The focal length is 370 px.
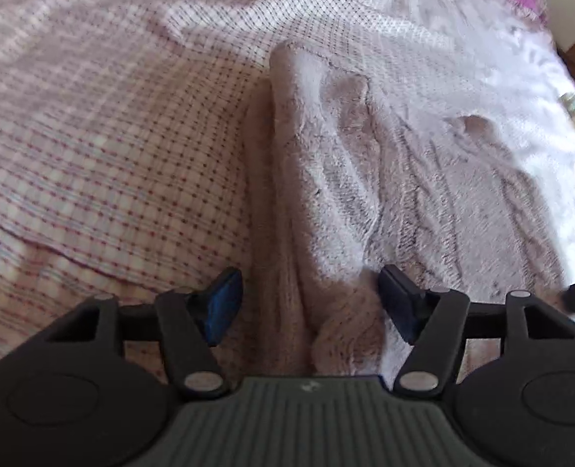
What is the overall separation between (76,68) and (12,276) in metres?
0.13

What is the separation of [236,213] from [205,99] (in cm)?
7.7

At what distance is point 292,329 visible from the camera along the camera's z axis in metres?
0.13

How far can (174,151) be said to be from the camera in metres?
0.18

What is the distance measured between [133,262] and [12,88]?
0.13 meters

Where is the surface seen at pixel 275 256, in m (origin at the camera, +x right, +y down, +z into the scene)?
(-0.005, 0.010, 0.156)

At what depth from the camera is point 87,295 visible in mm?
134

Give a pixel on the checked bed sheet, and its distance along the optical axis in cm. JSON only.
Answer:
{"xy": [58, 104], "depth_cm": 16.0}

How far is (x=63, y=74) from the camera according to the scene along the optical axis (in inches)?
6.64

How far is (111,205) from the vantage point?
6.02 inches

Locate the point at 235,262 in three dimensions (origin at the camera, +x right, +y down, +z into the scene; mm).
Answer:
(-23, 14, 166)

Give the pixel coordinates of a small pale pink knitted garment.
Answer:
(355, 177)

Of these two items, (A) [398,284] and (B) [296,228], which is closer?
(A) [398,284]

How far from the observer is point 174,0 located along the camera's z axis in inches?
9.00

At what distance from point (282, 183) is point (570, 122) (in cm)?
87.1

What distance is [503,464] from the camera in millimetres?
41

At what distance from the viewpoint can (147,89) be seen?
0.621ft

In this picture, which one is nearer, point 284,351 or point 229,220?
point 284,351

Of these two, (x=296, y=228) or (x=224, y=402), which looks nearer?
(x=224, y=402)
